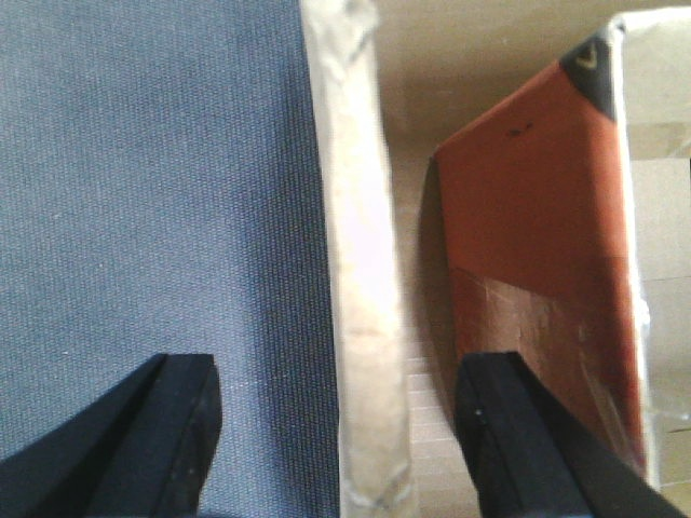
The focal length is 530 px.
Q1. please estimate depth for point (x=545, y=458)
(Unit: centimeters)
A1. approximately 7.9 centimeters

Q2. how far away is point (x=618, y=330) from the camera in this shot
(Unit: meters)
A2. approximately 0.102 meters

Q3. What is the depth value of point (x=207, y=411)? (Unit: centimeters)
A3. approximately 10.2 centimeters

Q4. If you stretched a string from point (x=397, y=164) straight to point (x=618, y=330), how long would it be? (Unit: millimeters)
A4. approximately 164 millimeters

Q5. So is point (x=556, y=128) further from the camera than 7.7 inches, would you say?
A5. no

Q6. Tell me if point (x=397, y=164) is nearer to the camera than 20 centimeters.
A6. no

